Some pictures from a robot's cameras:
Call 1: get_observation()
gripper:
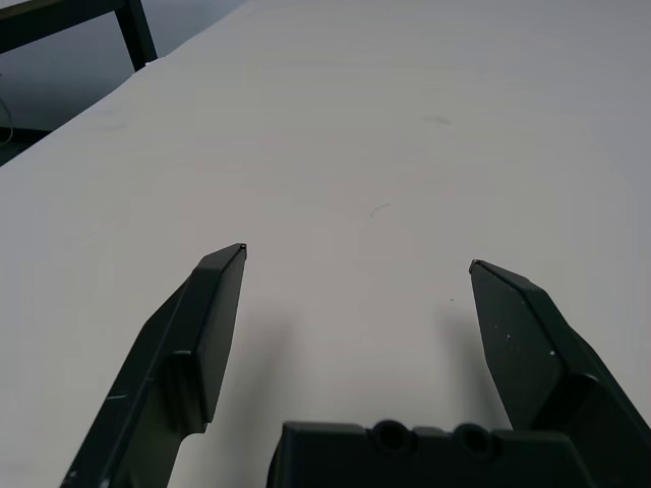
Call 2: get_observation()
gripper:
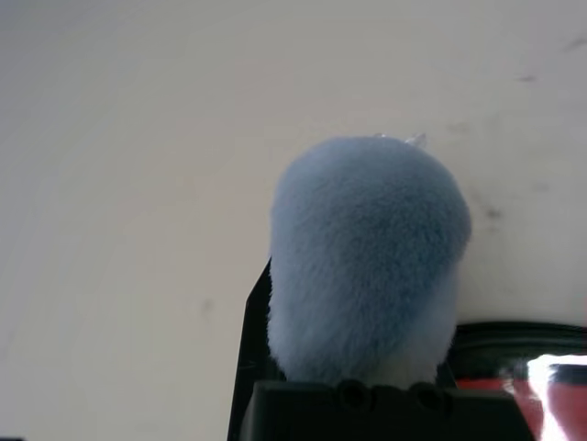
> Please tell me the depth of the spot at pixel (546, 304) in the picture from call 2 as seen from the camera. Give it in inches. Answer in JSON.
{"answer_in": 5.6}
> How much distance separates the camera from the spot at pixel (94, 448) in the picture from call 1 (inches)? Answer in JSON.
{"answer_in": 2.3}
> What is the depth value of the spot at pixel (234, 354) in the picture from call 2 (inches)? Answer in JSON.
{"answer_in": 7.8}
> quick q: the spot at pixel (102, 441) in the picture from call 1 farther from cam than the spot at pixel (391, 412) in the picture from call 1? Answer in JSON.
{"answer": false}
